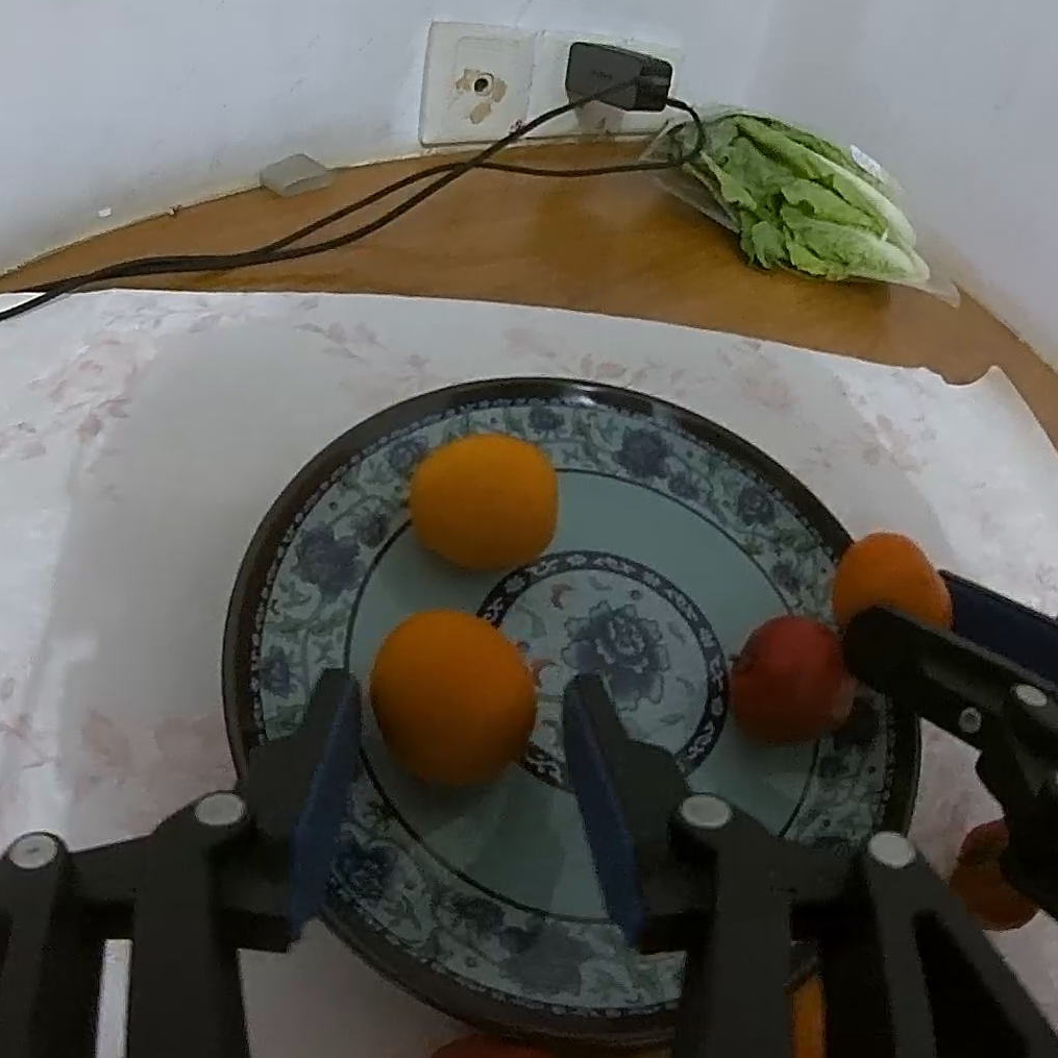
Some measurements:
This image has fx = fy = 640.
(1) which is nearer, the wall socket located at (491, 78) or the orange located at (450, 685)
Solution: Between the wall socket located at (491, 78) and the orange located at (450, 685), the one more in the foreground is the orange.
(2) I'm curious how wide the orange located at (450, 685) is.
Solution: In reality, the orange located at (450, 685) is 3 centimeters wide.
